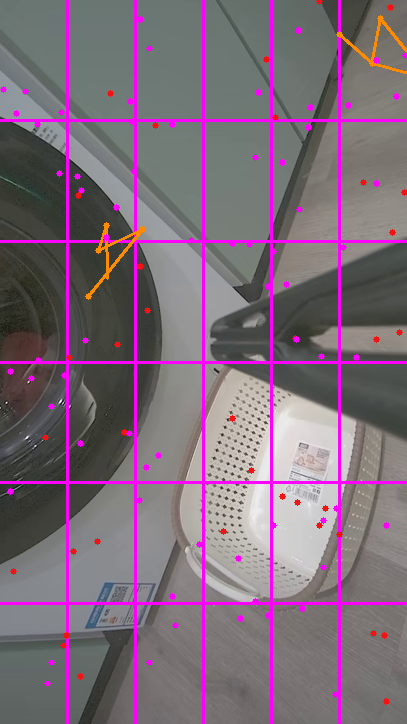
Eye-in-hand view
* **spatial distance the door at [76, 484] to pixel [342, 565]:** 0.33 meters.
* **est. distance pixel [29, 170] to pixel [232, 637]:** 0.69 meters.
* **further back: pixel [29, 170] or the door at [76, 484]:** The door at [76, 484].
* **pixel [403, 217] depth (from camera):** 0.66 meters.
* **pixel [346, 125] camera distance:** 0.88 meters.
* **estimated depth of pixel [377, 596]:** 0.46 meters.
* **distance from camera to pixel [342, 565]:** 0.41 meters.
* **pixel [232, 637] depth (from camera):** 0.55 meters.
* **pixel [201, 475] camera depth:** 0.55 meters.
